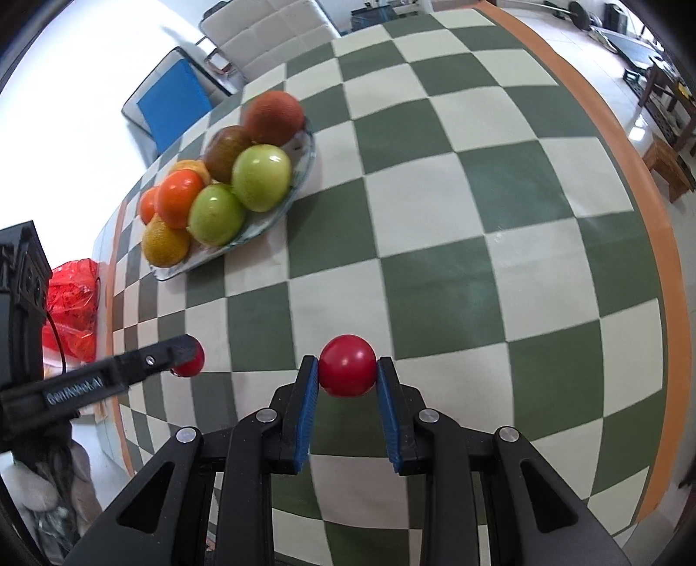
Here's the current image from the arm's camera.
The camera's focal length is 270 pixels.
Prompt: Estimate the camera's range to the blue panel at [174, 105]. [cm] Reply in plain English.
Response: Somewhere near 64.8 centimeters.

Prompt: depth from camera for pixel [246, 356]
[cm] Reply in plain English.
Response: I'd say 23.5 centimeters.

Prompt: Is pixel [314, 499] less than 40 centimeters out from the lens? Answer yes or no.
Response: Yes

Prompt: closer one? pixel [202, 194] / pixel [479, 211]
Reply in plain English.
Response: Pixel [479, 211] is closer.

